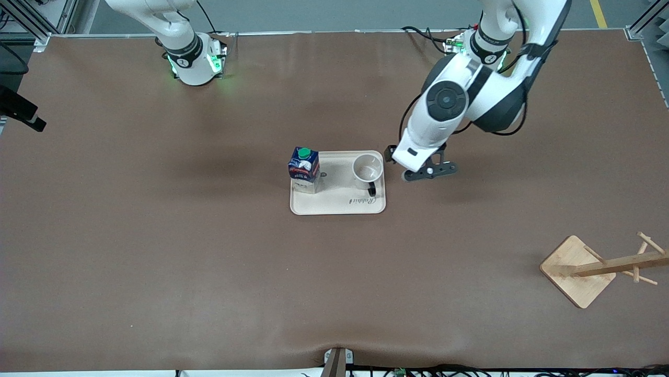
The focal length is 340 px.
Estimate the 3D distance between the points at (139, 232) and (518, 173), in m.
1.243
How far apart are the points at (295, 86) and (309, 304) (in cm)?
76.6
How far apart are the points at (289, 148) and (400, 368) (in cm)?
75.1
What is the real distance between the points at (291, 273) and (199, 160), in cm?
50.5
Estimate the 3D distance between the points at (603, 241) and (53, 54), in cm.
206.2
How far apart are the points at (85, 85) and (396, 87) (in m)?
1.167
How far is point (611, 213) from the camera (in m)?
1.084
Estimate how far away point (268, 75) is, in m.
1.296
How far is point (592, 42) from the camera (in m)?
1.328
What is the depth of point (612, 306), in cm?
98.3
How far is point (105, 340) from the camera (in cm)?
98.1
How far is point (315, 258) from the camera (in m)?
1.053
